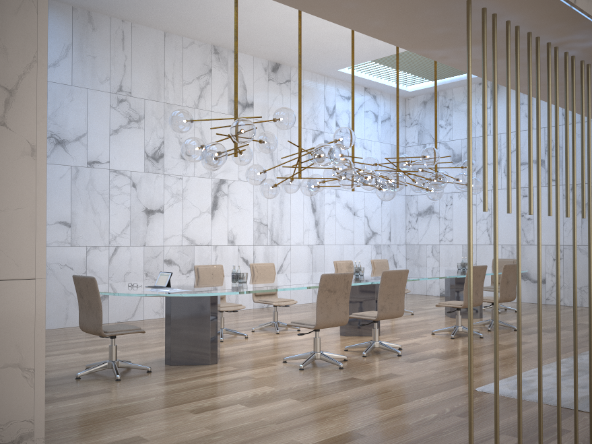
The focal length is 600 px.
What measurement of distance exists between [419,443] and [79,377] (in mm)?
3472

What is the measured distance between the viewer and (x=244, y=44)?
11.2 meters

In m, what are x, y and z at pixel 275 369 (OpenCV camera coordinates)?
(-0.22, 1.53, 6.16)

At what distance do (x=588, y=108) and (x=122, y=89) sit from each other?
794cm

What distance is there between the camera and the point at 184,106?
425 inches

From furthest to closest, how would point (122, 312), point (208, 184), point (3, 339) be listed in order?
point (208, 184), point (122, 312), point (3, 339)

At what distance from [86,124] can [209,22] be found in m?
2.66

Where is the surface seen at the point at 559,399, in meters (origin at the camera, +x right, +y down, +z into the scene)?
(1.51, 1.01, 3.38)

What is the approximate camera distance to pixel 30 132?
1.16 meters

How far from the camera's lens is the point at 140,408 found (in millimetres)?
4736

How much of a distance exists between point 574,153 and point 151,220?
7.88 meters

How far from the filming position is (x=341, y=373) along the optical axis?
596 cm

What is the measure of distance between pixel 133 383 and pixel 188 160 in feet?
8.11

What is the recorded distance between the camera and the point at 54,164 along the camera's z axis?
917 centimetres

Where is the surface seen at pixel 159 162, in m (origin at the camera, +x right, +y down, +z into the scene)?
(-2.36, -1.03, 10.41)

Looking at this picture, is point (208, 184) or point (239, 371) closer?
point (239, 371)

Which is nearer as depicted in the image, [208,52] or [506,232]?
[208,52]

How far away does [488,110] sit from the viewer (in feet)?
44.7

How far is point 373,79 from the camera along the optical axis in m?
13.7

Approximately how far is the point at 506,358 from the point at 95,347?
195 inches

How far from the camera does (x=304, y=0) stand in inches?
115

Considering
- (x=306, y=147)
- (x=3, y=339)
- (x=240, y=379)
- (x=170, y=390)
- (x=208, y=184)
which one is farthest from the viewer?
(x=306, y=147)

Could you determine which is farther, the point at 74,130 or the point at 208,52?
the point at 208,52
